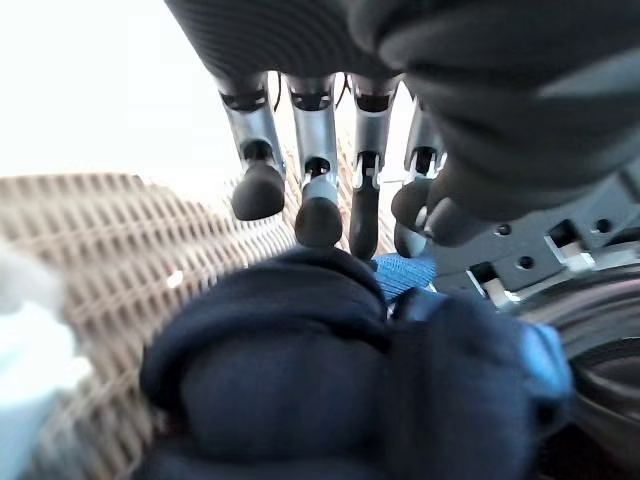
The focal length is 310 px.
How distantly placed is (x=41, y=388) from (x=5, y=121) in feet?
0.40

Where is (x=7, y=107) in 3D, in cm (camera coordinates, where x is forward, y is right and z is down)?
(14.5, -15.1, -7.1)

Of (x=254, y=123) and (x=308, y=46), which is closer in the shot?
(x=308, y=46)

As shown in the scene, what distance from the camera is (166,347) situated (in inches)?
4.87

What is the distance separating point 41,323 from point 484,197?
0.18 meters

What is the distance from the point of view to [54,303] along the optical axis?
0.14 metres

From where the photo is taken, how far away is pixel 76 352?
146 millimetres

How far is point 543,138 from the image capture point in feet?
0.18

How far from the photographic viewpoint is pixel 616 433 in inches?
4.83

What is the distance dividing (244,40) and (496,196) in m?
0.07

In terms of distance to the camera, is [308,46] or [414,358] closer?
[308,46]

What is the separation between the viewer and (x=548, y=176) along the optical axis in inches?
2.46

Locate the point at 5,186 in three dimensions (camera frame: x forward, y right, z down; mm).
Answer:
(138, -143, -32)

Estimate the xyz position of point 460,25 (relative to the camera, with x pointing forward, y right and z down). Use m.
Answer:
(0.044, 0.019, -0.032)

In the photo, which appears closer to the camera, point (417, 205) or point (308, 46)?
point (308, 46)

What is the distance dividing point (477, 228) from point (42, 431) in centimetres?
18.9

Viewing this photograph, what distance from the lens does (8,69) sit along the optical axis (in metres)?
0.15

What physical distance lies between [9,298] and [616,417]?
0.25 meters

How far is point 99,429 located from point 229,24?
17.5cm

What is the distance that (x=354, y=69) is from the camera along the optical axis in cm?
7.7

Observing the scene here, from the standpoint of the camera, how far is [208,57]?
7.5 cm
